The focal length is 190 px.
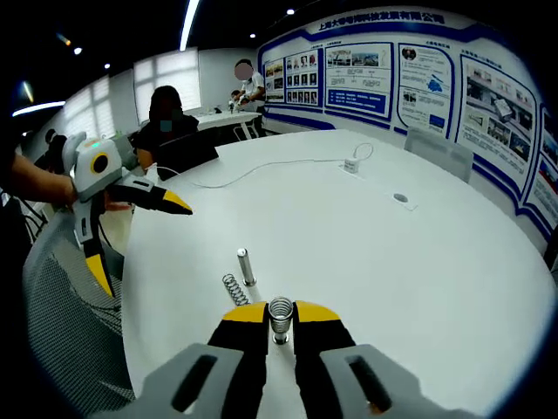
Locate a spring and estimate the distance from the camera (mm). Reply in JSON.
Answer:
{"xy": [279, 312], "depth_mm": 113}

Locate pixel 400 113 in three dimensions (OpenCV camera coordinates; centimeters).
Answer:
(136.8, -117.7, 155.5)

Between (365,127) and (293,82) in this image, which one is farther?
(293,82)

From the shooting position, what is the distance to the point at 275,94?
3.517m

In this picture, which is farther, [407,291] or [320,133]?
[320,133]

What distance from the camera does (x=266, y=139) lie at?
0.813 meters

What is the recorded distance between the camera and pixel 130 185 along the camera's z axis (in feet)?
0.601

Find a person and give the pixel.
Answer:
(166, 114)

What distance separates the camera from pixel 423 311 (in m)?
0.165

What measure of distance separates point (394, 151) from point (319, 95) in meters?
2.397

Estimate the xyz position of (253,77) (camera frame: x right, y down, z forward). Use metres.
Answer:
(-0.428, -2.030, 2.108)

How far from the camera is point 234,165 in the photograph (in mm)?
547

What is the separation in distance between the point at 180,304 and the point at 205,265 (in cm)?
7.0

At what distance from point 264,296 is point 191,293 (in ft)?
0.319

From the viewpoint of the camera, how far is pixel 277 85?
129.52 inches

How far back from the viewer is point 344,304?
0.635ft

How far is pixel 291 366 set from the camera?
13.7 cm

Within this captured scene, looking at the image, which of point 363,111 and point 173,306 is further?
point 363,111

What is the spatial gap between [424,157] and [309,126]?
8.890ft
